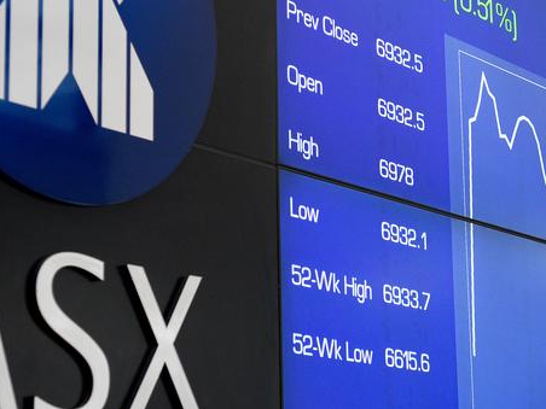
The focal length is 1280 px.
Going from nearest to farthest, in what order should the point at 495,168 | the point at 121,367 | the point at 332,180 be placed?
the point at 121,367 → the point at 332,180 → the point at 495,168

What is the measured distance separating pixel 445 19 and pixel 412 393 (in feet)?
3.95

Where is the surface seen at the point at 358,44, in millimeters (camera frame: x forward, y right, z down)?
(3643, 242, -457)

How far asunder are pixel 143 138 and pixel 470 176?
1359 millimetres

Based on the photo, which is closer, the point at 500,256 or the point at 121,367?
the point at 121,367

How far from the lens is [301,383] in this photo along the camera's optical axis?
3.22 m

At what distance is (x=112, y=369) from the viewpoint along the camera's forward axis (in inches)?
109

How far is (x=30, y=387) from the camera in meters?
2.60

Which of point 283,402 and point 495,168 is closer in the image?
point 283,402

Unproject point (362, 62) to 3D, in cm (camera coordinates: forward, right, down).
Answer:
(364, 26, -41)

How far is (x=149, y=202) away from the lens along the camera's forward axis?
2.95 m

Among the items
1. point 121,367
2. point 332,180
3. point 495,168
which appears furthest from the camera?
point 495,168

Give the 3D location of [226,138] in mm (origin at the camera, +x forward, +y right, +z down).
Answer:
(3193, -116, -166)

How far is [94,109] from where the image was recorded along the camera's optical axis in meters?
2.85

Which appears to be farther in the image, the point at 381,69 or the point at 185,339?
the point at 381,69

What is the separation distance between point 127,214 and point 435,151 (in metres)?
1.26

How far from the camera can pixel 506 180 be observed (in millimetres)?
4110

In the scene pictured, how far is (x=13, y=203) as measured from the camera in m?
2.65

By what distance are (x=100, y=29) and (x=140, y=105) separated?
0.65ft

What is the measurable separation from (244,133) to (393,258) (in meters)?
0.62

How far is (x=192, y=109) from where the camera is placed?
3096 mm

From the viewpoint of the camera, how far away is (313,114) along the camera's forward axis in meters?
3.44

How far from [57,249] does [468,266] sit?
154 centimetres
